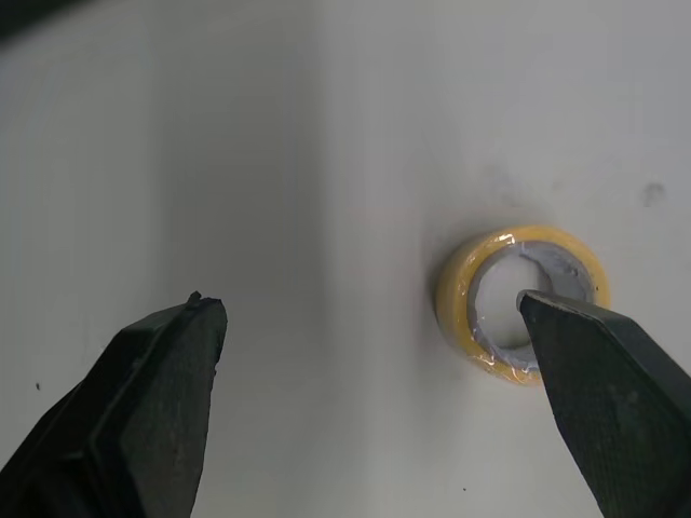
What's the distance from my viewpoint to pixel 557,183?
Somewhere near 13.1 cm.
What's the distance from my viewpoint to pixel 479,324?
Somewhere near 12.5 cm.
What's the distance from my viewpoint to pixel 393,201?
Somewhere near 13.0 cm.
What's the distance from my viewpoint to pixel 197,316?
Somewhere near 8.3 cm.
